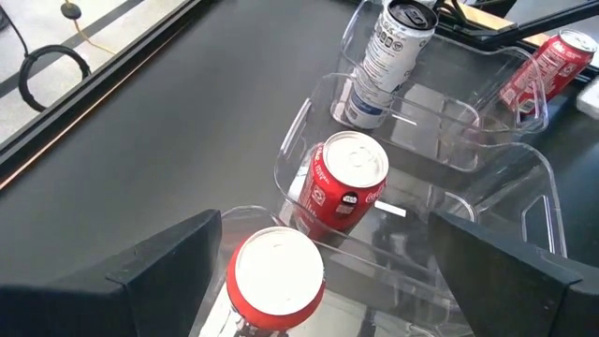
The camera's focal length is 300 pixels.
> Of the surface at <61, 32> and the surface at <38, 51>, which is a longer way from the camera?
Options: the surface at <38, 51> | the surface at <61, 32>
the surface at <61, 32>
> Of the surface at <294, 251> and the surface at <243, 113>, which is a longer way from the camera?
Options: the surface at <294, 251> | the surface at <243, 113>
the surface at <243, 113>
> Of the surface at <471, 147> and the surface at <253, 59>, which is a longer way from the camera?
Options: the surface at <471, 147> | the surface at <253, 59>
the surface at <253, 59>
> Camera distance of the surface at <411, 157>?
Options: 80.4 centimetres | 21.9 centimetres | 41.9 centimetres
41.9 centimetres
